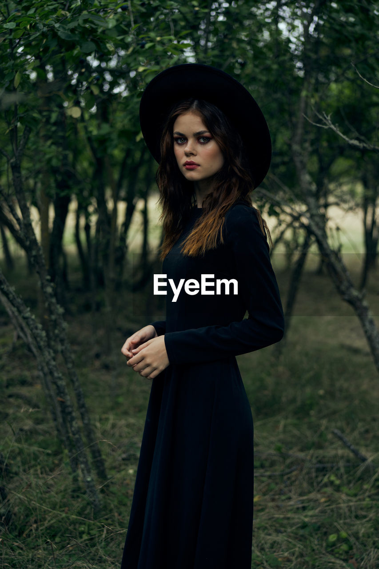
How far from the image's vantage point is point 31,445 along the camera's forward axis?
11.1 feet

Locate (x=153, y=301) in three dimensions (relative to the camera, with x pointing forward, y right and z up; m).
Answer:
(6.96, -0.53, -0.25)

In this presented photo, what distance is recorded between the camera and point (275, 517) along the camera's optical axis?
115 inches

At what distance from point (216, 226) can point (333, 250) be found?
2.24 m

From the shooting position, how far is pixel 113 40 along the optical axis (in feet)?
7.52

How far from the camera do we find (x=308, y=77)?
3.51m

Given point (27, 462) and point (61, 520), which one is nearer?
point (61, 520)

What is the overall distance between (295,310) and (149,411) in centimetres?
720

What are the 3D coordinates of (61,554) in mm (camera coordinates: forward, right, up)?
(2242, -616, -1295)

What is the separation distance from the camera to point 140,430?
396cm

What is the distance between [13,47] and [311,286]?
30.7 feet

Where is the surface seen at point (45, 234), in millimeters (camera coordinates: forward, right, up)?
(4008, -1238, 429)

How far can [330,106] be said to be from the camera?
521 centimetres

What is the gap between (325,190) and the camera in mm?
5297

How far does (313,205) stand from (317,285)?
736cm

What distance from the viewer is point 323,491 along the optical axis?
3.20m

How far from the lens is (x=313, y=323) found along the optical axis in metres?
7.86

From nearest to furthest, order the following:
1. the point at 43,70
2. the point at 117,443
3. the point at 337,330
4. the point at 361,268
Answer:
the point at 43,70 < the point at 117,443 < the point at 337,330 < the point at 361,268

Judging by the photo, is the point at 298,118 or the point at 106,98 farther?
the point at 298,118

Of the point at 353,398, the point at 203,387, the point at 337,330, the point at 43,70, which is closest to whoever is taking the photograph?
the point at 203,387

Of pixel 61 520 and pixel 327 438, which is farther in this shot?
pixel 327 438

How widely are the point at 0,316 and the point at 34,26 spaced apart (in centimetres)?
537

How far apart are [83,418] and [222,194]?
1.87 metres
